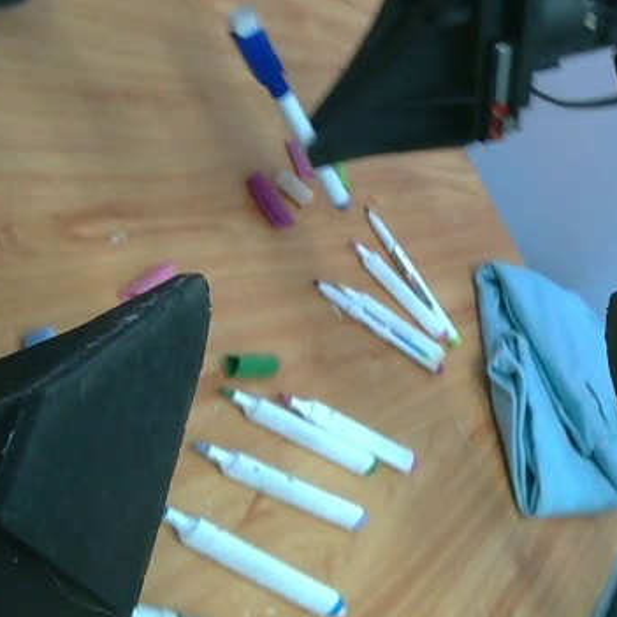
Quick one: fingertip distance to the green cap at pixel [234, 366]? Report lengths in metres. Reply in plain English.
About 0.234 m from the green cap at pixel [234, 366].
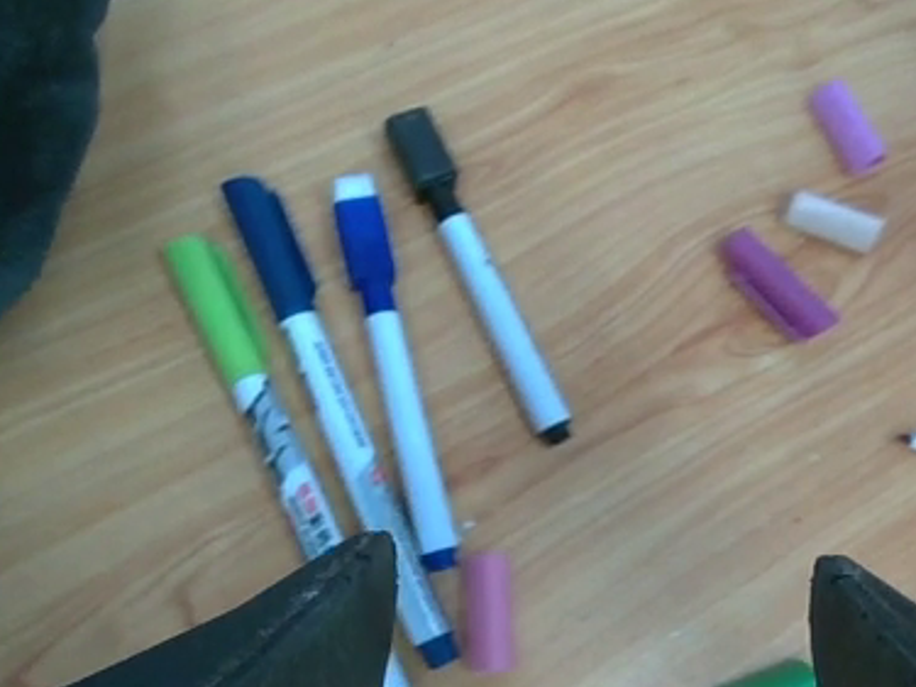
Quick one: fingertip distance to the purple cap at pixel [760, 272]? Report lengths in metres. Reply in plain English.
About 0.167 m from the purple cap at pixel [760, 272].
